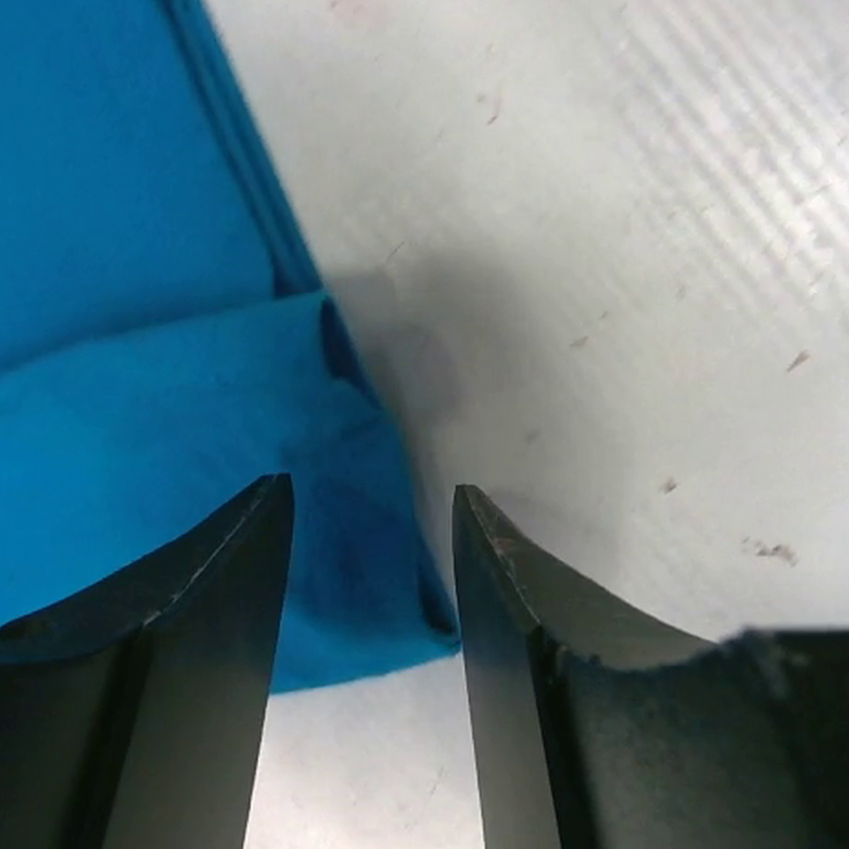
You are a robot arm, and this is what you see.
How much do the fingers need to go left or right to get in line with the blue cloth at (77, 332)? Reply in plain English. Measured left/right from the fingertips, the blue cloth sits 6.8 centimeters left.
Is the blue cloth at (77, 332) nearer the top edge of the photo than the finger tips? Yes.
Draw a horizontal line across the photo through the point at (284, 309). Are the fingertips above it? No.
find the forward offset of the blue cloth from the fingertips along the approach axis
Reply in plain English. For the fingertips to be even with the blue cloth, the arm must advance 3.7 centimeters.
